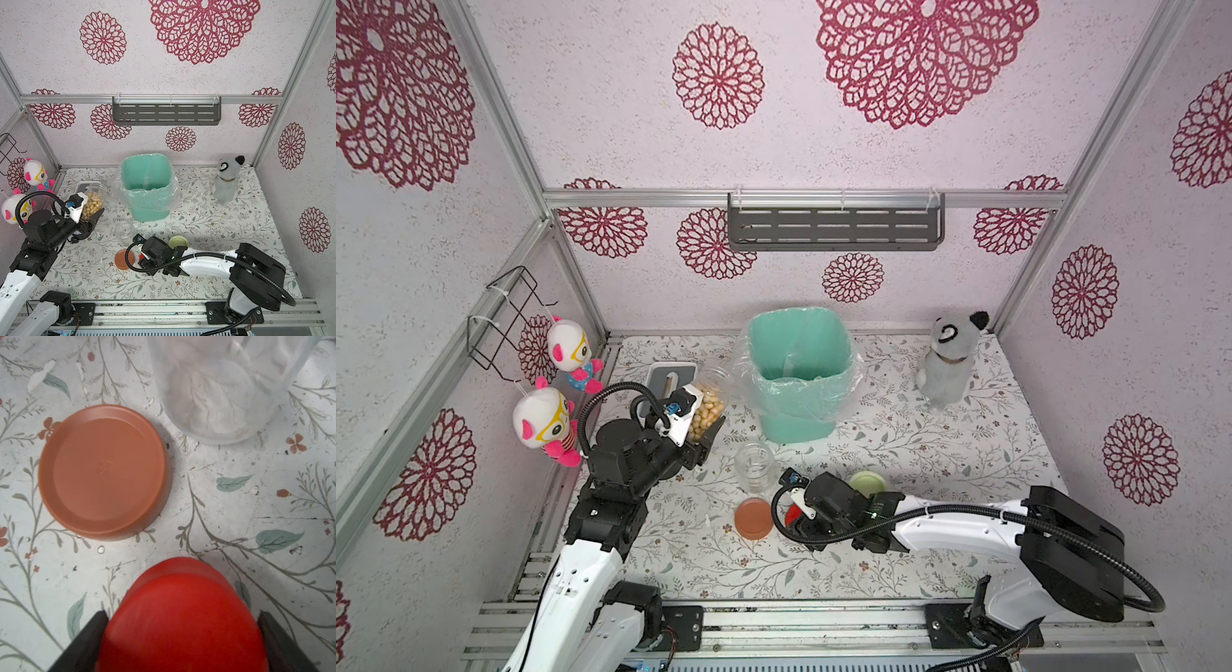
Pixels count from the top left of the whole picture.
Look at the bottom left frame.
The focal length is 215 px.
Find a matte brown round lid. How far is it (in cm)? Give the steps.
Position in the image: (104, 471)
Edges: (103, 539), (106, 404)
Span in the image = √((106 − 103)² + (539 − 404)²) = 135 px
True span ≈ 8.1 cm
Distance = focal length × true span / span in the image = 215 × 8.1 / 135 = 12.9 cm
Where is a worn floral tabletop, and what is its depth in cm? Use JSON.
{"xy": [311, 521], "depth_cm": 14.5}
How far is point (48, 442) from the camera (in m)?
0.14
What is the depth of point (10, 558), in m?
0.14
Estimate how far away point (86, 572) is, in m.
0.14
